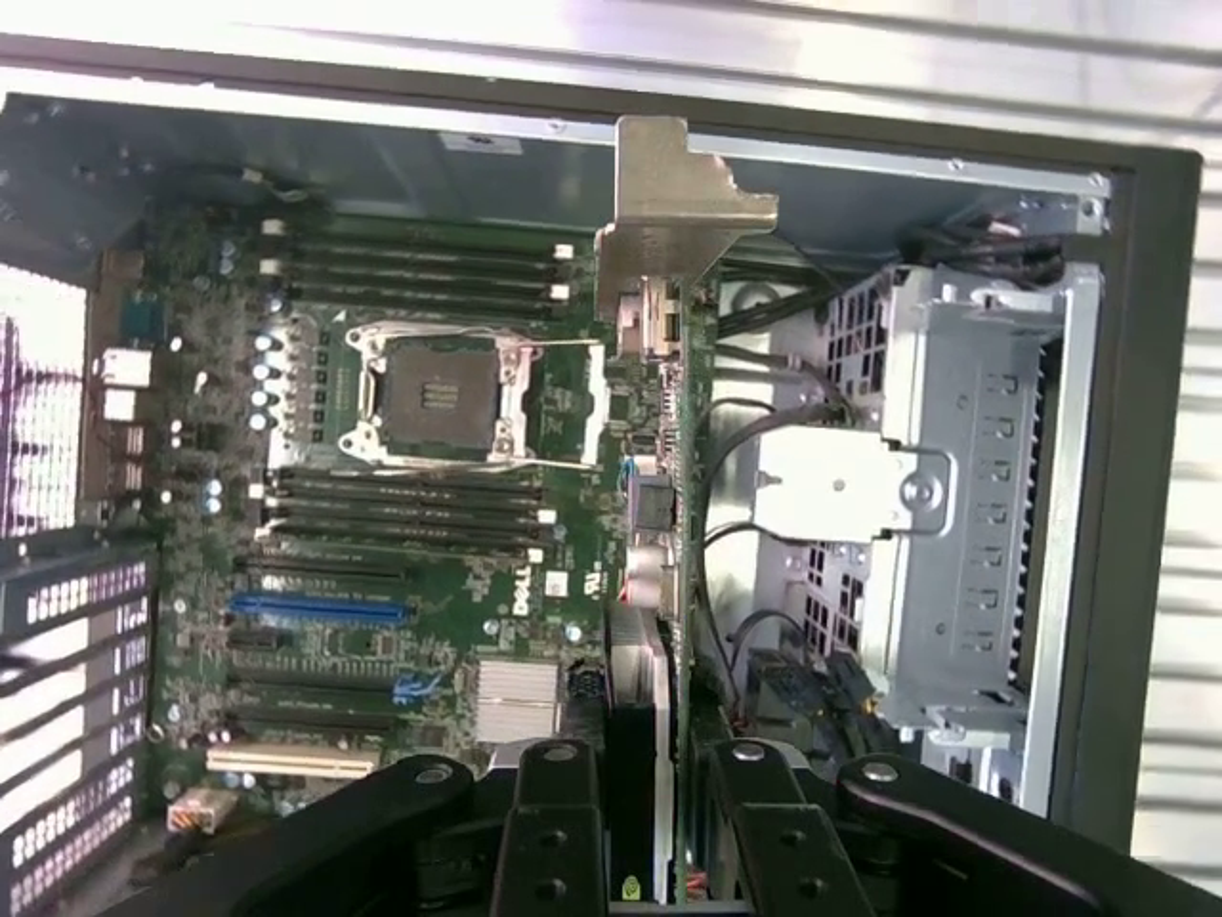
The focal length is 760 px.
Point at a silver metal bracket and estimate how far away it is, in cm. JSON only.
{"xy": [833, 486], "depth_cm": 32.6}
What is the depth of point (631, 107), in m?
0.248
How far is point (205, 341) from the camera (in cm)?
39.1
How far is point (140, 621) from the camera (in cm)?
38.2
